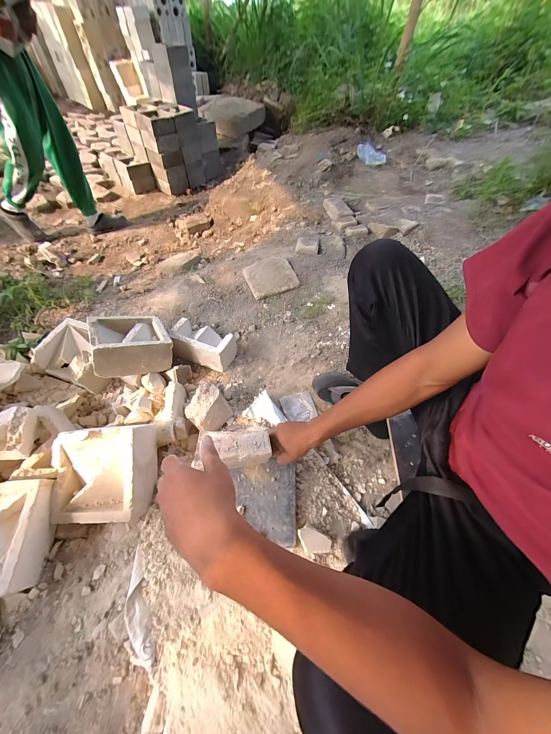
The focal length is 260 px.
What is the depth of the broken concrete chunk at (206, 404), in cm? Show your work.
Opposite edges: (199, 385), (231, 418)
Actual size ≈ 13.2 cm
Size in the image = √((231 - 199)² + (418 - 385)²) = 46 px
Depth = focal length · actual size / size in the image = 260 · 13.2 / 46 = 74.6 cm
